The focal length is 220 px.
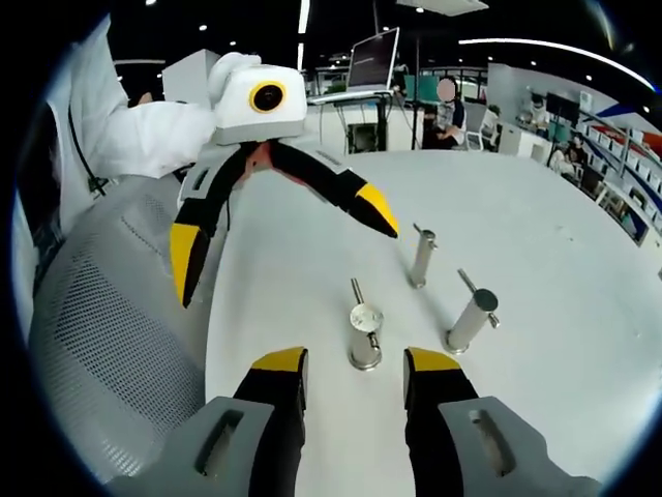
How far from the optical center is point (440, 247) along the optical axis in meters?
0.257

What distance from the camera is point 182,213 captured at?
0.110 m

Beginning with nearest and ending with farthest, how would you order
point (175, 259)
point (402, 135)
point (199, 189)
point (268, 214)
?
point (175, 259) < point (199, 189) < point (268, 214) < point (402, 135)

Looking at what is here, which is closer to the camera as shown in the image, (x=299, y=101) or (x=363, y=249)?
(x=299, y=101)

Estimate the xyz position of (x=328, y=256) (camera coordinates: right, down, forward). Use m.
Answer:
(-0.018, 0.002, 0.258)

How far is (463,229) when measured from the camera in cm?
28.3

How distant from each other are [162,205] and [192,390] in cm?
22.9

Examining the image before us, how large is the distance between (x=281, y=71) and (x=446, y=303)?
244 mm

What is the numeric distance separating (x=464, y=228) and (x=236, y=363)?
0.326m

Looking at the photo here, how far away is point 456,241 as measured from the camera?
10.39 inches

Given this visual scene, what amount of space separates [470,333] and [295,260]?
0.198 m

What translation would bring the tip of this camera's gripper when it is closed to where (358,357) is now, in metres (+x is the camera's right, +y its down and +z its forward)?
(0.007, 0.014, 0.024)

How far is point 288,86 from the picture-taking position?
12.4 centimetres

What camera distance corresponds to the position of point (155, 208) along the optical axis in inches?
8.02

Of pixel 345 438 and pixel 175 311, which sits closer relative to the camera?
pixel 345 438

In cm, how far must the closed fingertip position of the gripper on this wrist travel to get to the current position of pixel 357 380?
4.2

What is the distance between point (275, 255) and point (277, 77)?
0.201 meters

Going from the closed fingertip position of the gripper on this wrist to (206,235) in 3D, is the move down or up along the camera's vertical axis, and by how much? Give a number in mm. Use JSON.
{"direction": "up", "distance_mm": 74}

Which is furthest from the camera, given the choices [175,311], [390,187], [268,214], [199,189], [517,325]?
[390,187]

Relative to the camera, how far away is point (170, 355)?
0.509 feet

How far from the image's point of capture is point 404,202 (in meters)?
0.345

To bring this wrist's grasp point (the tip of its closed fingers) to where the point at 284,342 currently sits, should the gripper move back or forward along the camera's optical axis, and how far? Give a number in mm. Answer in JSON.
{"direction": "forward", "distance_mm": 52}

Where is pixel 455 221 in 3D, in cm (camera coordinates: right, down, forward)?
(16.8, -5.0, 30.0)

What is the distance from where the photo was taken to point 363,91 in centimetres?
52.3

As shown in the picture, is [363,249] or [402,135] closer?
[363,249]

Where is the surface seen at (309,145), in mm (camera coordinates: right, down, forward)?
(-30, -97, 179)

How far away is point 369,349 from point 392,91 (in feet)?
2.264
